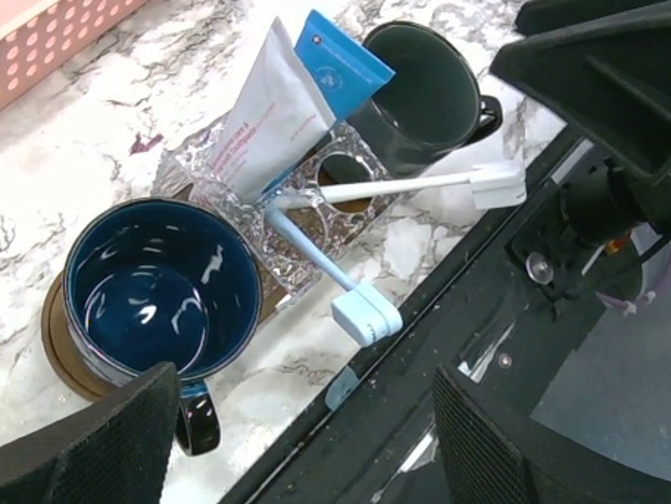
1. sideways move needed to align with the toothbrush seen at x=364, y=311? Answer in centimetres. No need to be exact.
right: 2 centimetres
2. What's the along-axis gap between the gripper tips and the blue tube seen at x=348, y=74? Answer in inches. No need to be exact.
roughly 7 inches
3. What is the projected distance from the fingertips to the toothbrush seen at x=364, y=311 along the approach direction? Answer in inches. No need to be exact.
roughly 3 inches
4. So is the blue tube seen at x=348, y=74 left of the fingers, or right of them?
right
